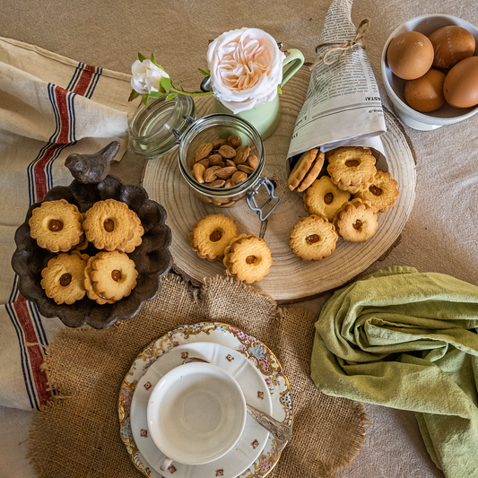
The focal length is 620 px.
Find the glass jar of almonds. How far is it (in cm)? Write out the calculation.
Position in the image: (225, 162)
Edges: (192, 122), (267, 214)
Apparent size = sqrt((267 - 192)**2 + (214 - 122)**2) = 119 px
Real size ~ 12.1 cm
Depth = focal length * real size / apparent size = 620 * 12.1 / 119 = 63.0 cm
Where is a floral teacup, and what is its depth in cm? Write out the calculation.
Position in the image: (195, 413)
Edges: (164, 470), (221, 369)
Apparent size = sqrt((221 - 164)**2 + (470 - 369)**2) = 116 px
Real size ~ 11.5 cm
Depth = focal length * real size / apparent size = 620 * 11.5 / 116 = 61.5 cm
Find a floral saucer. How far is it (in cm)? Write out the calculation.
Position in the image: (224, 357)
Edges: (118, 404), (289, 393)
Apparent size = sqrt((289 - 118)**2 + (404 - 393)**2) = 171 px
Real size ~ 17.5 cm
Depth = focal length * real size / apparent size = 620 * 17.5 / 171 = 63.5 cm
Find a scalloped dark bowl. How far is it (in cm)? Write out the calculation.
Position in the image: (143, 255)
Edges: (24, 296), (164, 217)
Apparent size = sqrt((164 - 24)**2 + (296 - 217)**2) = 161 px
Real size ~ 15.2 cm
Depth = focal length * real size / apparent size = 620 * 15.2 / 161 = 58.5 cm
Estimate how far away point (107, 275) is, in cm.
57.3
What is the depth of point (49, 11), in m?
0.775
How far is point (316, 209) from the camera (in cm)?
66.0
